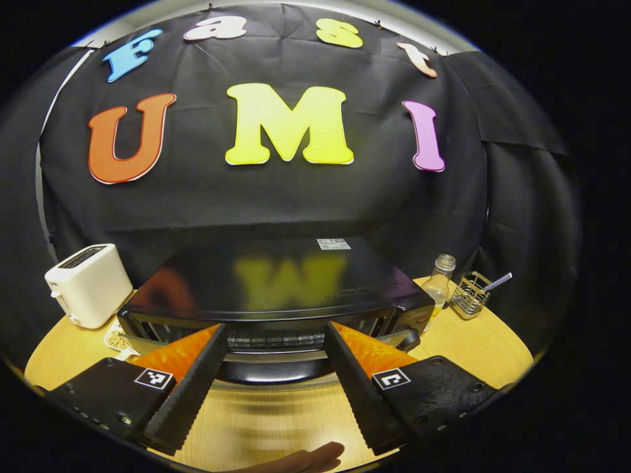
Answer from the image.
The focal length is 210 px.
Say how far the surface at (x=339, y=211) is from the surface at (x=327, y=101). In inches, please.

14.0

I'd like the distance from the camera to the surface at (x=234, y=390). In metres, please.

0.205

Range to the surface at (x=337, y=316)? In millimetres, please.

162

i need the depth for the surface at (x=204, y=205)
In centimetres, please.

44.6

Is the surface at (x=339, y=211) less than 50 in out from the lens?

yep

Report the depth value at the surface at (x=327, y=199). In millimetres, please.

530

